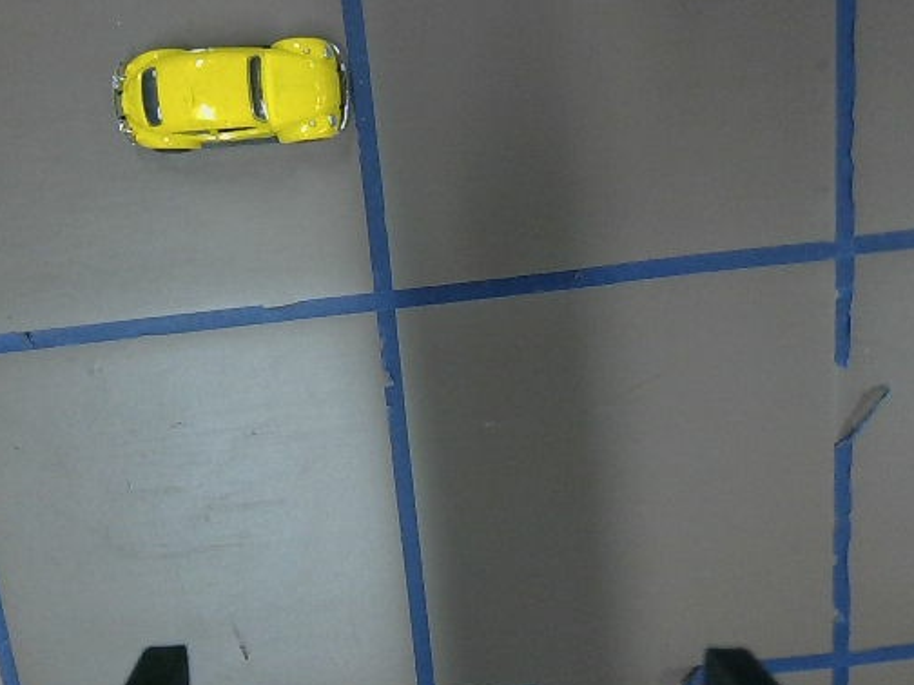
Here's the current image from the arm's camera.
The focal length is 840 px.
Query: the yellow beetle car how wide
A. 84 mm
B. 22 mm
C. 43 mm
D. 11 mm
Result: C
Query: What is the length of the yellow beetle car at its widest or tallest, whichever is longer?
A. 64 mm
B. 114 mm
Result: B
Query: I want to know how far the yellow beetle car is from the camera.
A. 397 mm
B. 180 mm
C. 872 mm
Result: A
